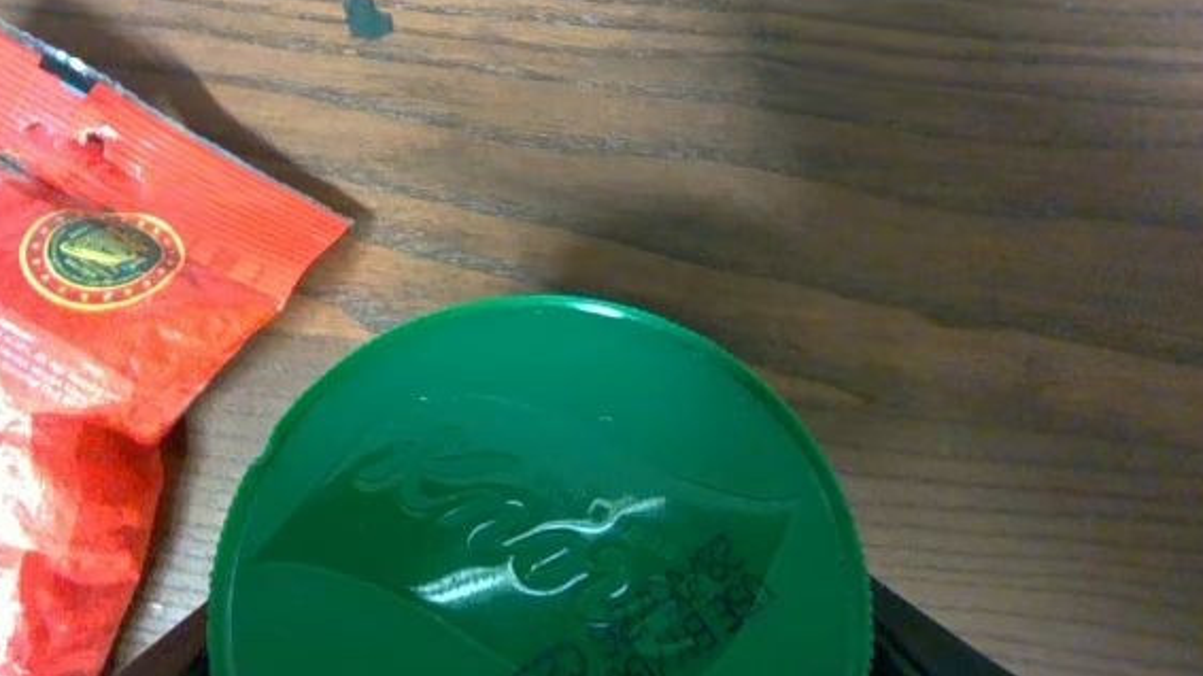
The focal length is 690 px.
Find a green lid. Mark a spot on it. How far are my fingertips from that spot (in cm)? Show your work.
Where the fingertips would meet: at (521, 611), depth ≈ 9.5 cm
Green lid: at (540, 562), depth ≈ 7.0 cm
Forward = object depth − fingertip depth = 7.0 − 9.5 = -2.5 cm
Right of the fingertips ≈ 0.2 cm
Down from the fingertips ≈ -1.4 cm
Straight-line distance = √(forward² + right² + down²) = √((-2.5)² + 0.2² + (-1.4)²) = 2.9 cm
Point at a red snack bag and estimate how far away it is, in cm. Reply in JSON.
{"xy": [77, 254], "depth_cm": 13.4}
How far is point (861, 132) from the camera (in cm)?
15.7
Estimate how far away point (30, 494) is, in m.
0.128
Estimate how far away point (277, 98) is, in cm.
17.0
